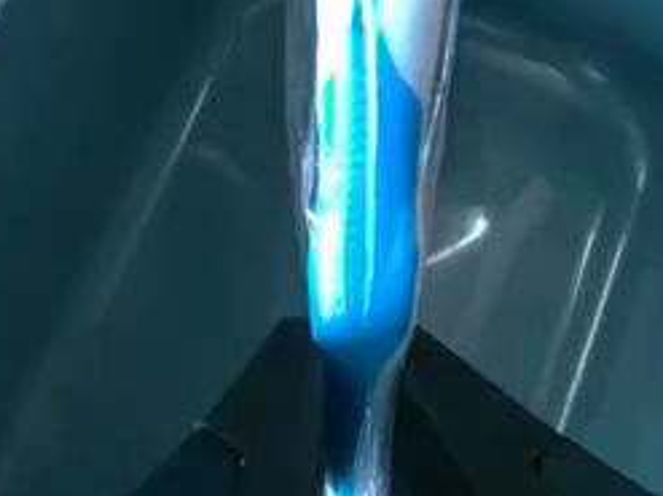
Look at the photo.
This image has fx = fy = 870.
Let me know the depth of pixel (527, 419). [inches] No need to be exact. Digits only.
3
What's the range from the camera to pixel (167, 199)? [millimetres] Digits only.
207
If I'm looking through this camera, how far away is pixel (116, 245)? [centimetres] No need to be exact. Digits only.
20
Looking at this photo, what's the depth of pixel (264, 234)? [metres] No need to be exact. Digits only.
0.21
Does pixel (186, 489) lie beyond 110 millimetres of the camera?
nope
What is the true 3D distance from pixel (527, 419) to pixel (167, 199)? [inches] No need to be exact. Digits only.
6
